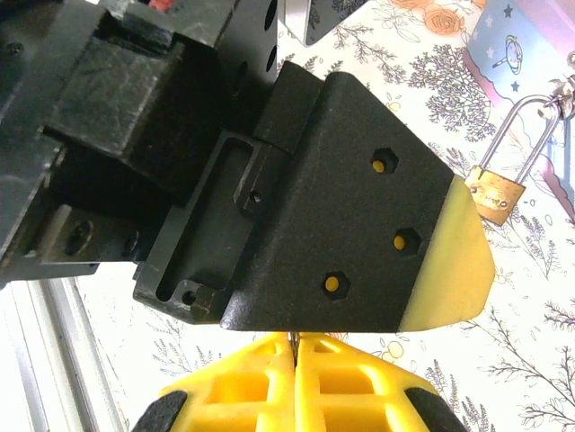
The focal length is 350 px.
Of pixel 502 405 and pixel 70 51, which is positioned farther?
pixel 502 405

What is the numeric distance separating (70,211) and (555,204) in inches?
9.90

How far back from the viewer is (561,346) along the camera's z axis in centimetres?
18.3

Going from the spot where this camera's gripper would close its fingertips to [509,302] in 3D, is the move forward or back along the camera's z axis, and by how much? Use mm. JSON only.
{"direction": "forward", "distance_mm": 100}

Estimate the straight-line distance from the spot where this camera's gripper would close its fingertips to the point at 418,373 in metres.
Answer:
0.12

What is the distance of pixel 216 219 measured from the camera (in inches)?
2.94

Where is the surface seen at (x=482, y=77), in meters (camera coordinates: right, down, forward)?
(0.133, -0.095, 0.241)

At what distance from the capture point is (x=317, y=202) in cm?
6.9

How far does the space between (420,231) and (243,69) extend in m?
0.05

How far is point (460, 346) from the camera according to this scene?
18.7 cm

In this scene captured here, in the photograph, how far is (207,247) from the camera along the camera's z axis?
74 mm

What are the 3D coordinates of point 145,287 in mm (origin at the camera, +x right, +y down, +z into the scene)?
(-29, 15, 71)

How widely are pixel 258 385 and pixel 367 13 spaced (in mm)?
295

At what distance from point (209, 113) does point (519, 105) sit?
0.20 meters

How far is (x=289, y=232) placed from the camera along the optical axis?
68mm

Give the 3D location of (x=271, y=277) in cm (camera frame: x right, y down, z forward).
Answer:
(-0.3, 1.2, 6.7)

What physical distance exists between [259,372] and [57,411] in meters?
0.19

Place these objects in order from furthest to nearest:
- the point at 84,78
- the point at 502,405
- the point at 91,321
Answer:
1. the point at 91,321
2. the point at 502,405
3. the point at 84,78

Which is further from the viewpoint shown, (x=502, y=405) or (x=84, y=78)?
(x=502, y=405)

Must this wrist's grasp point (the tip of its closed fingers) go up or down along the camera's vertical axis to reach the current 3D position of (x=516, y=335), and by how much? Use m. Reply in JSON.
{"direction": "down", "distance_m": 0.029}

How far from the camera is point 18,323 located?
0.694ft

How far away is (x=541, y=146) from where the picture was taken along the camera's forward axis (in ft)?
0.67

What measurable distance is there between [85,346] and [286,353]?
17.8 centimetres

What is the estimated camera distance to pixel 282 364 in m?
0.07

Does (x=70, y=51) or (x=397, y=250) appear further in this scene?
(x=397, y=250)

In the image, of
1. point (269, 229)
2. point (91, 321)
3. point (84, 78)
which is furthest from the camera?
point (91, 321)

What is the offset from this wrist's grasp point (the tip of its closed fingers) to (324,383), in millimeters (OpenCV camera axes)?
(6, -2, -23)
